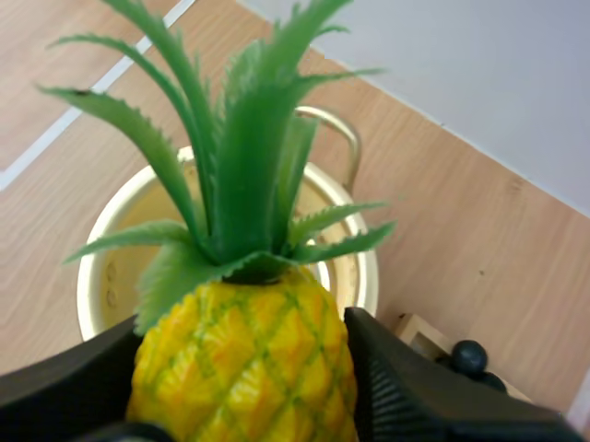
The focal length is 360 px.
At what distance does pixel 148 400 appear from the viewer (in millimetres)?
80

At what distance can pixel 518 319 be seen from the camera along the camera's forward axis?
0.26m

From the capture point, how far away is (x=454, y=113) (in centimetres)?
30.0

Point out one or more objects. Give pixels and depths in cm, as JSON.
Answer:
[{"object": "pot", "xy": [363, 277], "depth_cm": 19.3}, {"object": "pineapple", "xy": [244, 354], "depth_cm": 7.8}]

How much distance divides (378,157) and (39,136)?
289mm

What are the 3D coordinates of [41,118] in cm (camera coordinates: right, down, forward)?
(-22.2, -9.3, 30.8)

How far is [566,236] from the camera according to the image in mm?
274

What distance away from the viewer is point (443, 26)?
32.7 cm

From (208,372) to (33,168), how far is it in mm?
306

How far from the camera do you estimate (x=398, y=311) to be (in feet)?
0.85

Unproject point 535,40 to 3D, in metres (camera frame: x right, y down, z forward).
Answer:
(0.212, -0.165, 0.315)

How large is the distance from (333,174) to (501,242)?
14.0cm

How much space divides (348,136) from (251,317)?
24.3 centimetres

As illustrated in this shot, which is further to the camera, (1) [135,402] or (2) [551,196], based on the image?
(2) [551,196]

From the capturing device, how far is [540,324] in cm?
25.6

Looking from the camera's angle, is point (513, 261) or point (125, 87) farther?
point (125, 87)

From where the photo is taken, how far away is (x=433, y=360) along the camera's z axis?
24.1cm

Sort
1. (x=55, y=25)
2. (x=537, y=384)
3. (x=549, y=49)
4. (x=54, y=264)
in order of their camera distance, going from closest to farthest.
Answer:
(x=537, y=384)
(x=54, y=264)
(x=549, y=49)
(x=55, y=25)
